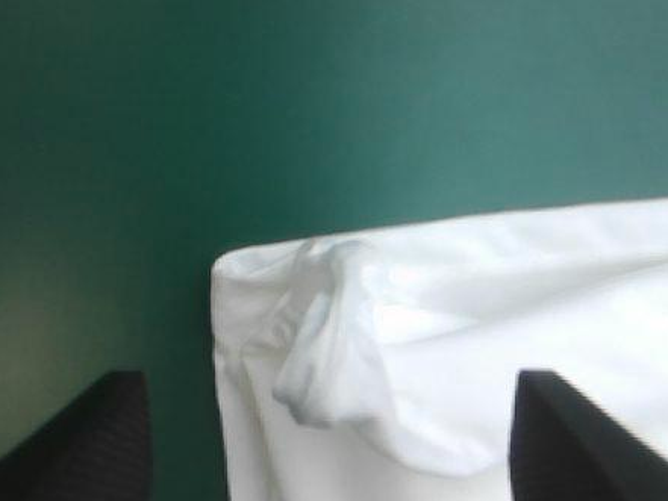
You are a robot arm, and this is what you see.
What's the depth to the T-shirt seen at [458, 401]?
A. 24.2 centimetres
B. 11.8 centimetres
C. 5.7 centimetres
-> A
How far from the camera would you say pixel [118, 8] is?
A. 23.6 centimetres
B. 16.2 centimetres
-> A
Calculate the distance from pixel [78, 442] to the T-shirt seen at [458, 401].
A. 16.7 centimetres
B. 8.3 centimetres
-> A
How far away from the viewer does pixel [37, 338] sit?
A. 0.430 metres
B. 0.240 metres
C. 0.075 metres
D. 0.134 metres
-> B
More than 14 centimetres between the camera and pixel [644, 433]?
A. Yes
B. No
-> A
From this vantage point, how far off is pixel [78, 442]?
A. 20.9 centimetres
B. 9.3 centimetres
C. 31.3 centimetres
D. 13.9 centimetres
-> B
